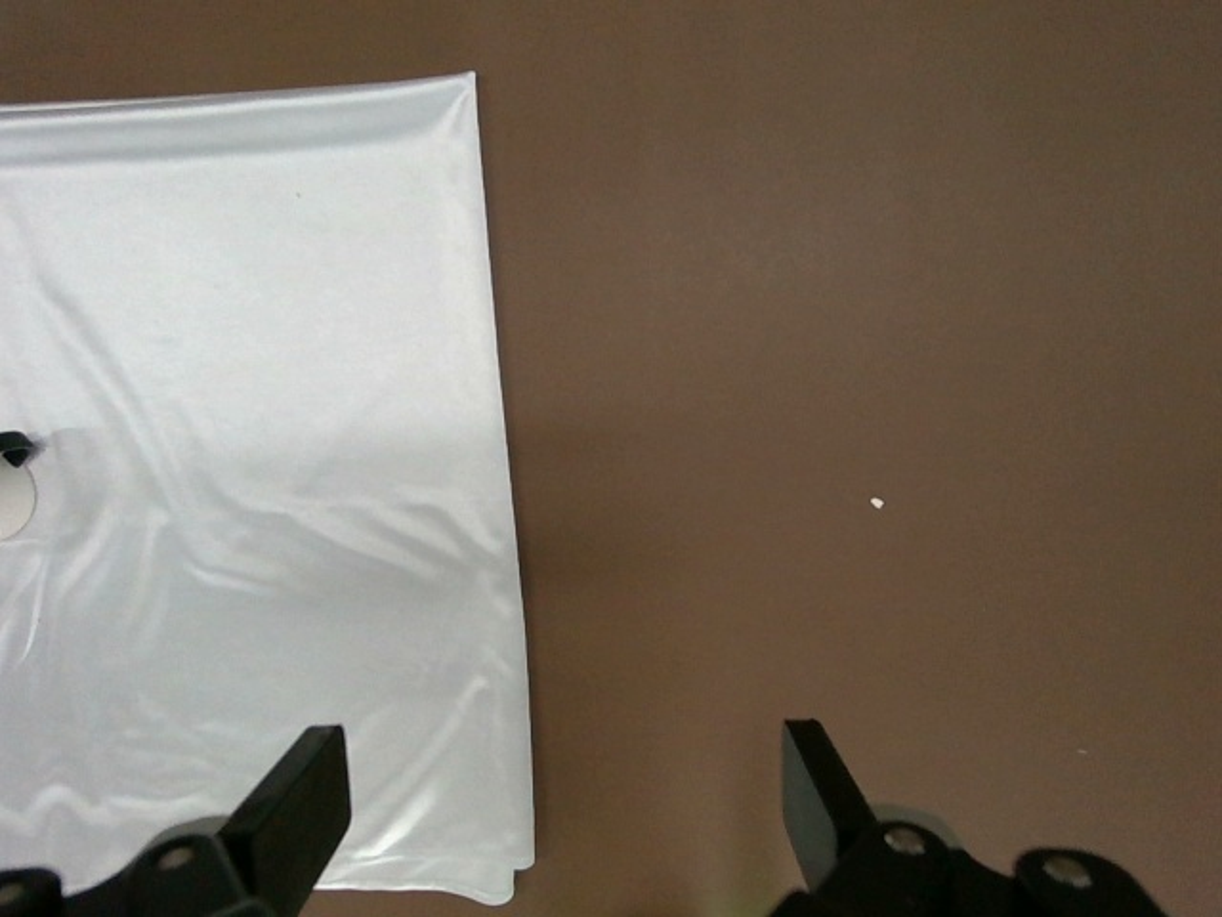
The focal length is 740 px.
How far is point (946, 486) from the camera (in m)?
0.603
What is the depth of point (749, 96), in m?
0.556
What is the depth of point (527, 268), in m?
0.585
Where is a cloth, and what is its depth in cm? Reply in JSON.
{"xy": [249, 383], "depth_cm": 60.9}
